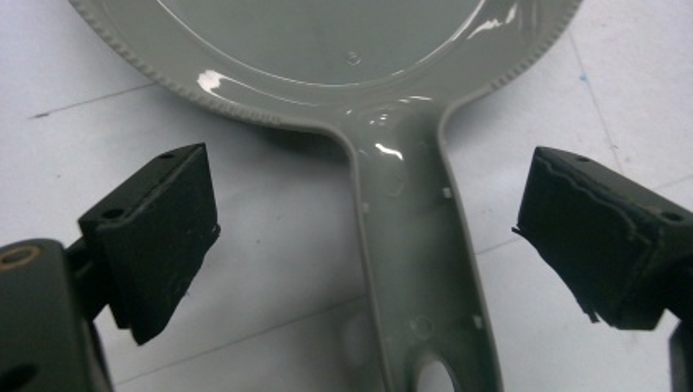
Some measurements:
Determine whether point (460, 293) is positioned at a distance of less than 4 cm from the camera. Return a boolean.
false
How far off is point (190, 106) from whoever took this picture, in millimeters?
122 mm
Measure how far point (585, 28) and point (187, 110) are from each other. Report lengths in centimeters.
15.4 cm
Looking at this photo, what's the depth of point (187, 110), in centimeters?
12.2 cm
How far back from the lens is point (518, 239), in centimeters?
12.8 cm
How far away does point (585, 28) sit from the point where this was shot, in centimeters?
13.7 cm
